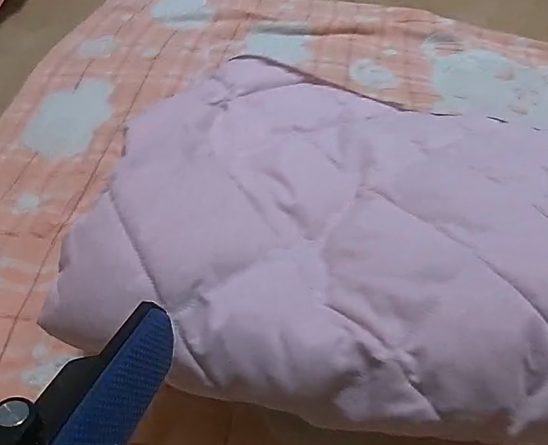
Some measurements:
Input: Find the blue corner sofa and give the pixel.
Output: I don't see any blue corner sofa in this image.
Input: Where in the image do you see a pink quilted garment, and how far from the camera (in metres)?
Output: column 417, row 239, 0.259m
